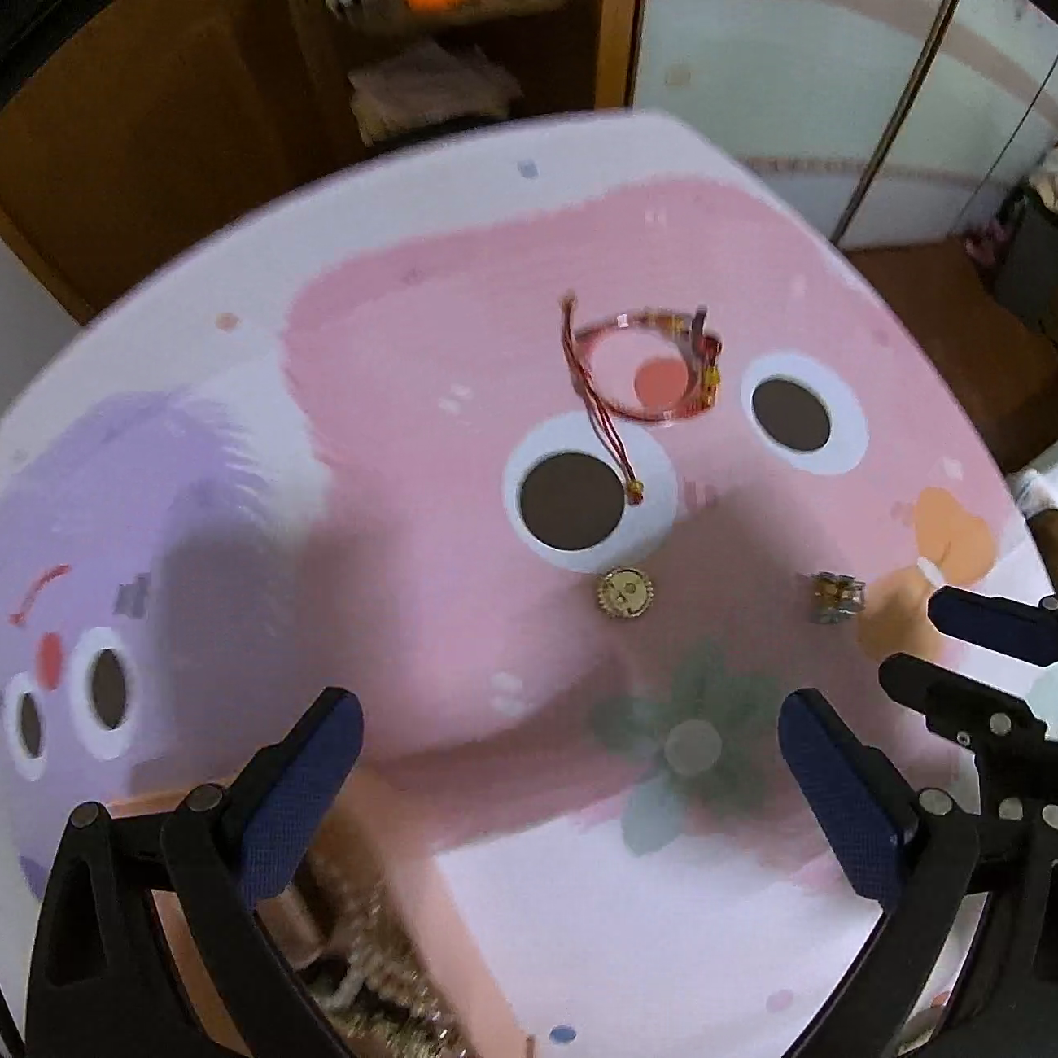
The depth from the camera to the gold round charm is 18.2 cm.
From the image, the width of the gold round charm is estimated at 2.1 cm.
